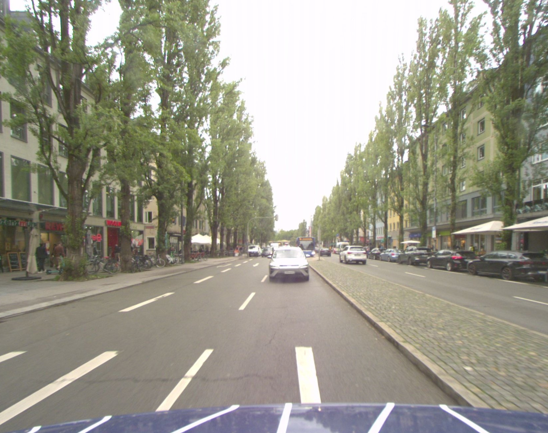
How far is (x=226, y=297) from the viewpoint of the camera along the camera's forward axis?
10161 millimetres

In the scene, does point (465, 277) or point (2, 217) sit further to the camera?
point (2, 217)

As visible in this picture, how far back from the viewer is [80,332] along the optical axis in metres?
6.31

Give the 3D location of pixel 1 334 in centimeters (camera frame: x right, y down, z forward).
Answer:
(-567, 249, 636)

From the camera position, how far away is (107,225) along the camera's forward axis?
29.4 m

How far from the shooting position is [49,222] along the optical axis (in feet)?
74.2

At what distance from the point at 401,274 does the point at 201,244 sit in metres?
38.8

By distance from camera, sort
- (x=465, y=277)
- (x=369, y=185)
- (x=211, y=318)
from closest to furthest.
(x=211, y=318) < (x=465, y=277) < (x=369, y=185)

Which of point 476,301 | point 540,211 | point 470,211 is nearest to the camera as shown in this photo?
point 476,301

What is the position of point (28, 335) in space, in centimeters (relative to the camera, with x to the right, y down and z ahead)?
(-496, 243, 617)

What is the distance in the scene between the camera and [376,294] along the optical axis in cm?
867

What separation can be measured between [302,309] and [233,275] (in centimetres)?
1047

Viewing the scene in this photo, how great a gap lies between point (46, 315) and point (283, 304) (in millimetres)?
6395

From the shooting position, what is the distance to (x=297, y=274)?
525 inches

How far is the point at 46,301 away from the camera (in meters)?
9.78

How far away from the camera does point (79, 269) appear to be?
15171mm

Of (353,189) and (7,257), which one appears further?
(353,189)

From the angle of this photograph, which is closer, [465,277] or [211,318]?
[211,318]

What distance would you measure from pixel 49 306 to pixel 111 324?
3.72m

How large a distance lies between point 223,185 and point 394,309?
38801 millimetres

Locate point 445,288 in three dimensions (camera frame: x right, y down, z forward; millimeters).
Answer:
(6627, 2762, 11014)

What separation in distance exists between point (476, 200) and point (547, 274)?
25364mm

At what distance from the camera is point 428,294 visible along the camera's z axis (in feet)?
31.3
